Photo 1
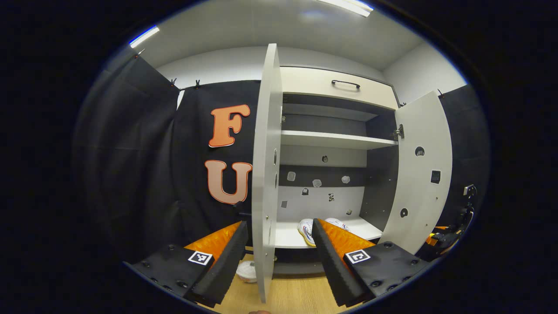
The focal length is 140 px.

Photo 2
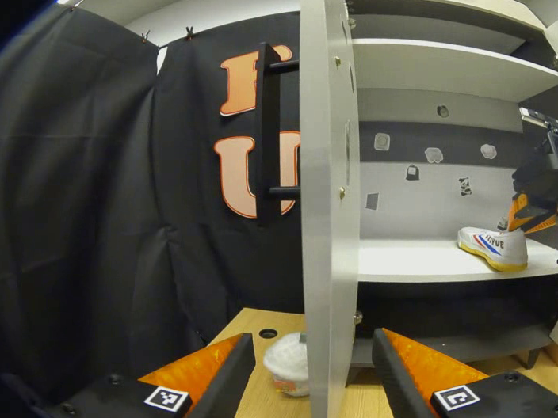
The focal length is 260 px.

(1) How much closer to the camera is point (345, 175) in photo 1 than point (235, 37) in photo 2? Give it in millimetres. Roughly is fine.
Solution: 153
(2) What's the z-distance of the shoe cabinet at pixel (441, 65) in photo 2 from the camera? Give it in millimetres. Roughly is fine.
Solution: 367
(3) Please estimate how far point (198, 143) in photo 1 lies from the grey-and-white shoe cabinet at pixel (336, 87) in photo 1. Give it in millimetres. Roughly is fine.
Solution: 873
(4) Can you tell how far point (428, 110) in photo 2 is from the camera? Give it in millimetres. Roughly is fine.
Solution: 519
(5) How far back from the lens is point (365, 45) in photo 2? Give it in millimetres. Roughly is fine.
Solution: 353
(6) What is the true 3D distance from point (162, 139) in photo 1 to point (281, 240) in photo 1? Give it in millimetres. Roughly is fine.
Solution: 969
